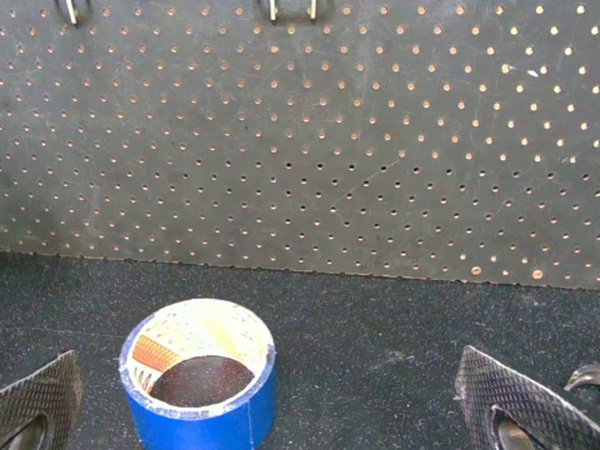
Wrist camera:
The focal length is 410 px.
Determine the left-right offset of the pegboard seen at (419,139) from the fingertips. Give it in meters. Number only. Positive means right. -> 0.111
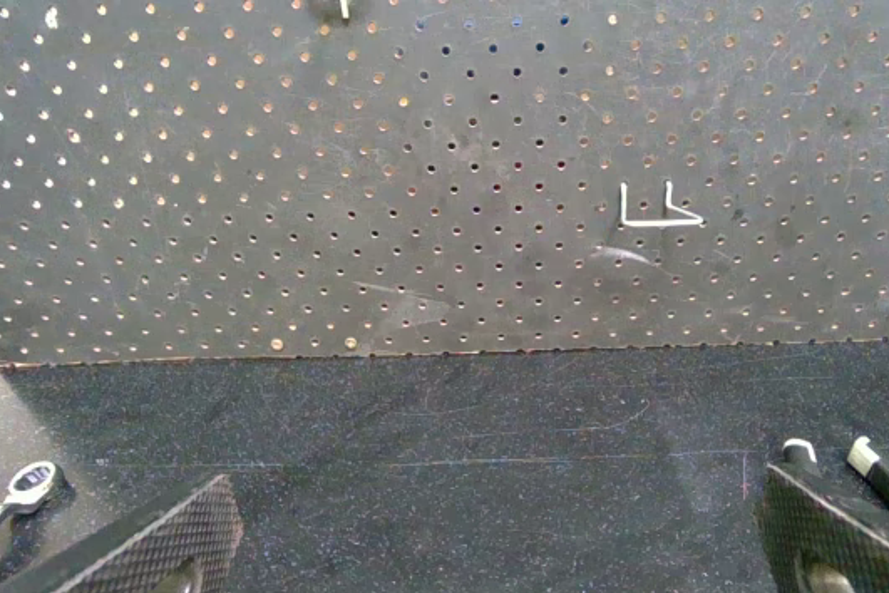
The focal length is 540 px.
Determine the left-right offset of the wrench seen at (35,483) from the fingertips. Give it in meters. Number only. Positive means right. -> -0.251
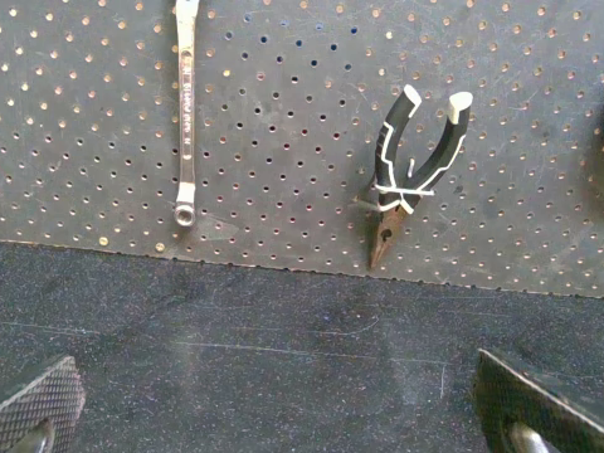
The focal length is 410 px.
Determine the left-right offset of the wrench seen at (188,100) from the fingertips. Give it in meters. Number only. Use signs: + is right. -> -0.074
